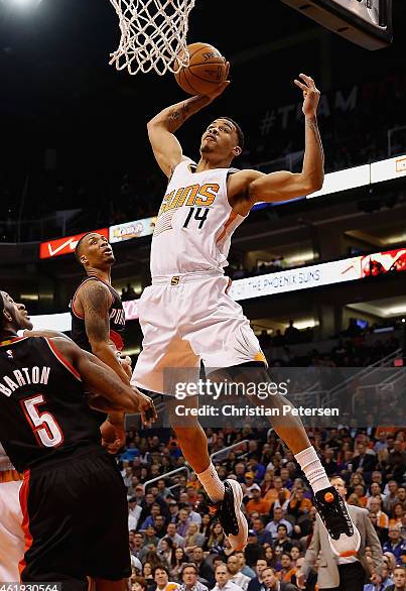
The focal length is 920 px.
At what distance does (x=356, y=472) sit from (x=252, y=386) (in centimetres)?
703

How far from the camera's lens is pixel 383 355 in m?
16.7

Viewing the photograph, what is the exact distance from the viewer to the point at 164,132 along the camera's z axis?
5.48m

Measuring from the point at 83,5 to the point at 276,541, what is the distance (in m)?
12.8

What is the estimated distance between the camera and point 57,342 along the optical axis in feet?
11.5

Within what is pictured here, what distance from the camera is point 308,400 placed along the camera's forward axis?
48.8 ft

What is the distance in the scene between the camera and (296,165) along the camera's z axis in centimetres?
1832

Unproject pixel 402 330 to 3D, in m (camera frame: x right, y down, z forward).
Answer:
(4.00, 0.70, 18.48)

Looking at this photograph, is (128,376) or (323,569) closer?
(128,376)

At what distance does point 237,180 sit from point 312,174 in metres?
0.53

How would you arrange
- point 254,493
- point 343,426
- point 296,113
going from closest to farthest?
1. point 254,493
2. point 343,426
3. point 296,113

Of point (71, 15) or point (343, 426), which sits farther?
point (71, 15)

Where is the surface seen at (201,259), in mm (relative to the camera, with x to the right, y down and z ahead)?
(-5, -189, 4871)

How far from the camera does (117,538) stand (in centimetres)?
346

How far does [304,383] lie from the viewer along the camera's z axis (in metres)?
16.4

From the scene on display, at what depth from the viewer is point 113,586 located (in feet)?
11.8

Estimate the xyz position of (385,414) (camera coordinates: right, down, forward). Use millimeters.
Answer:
(2725, 1769, 13788)

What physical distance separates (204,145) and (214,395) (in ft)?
33.4

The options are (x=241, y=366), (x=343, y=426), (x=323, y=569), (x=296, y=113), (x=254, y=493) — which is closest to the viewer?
(x=241, y=366)

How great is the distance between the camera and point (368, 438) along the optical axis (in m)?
12.8

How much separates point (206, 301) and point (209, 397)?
10.3m

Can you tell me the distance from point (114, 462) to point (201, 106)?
2.64m

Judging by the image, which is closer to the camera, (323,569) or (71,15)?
(323,569)
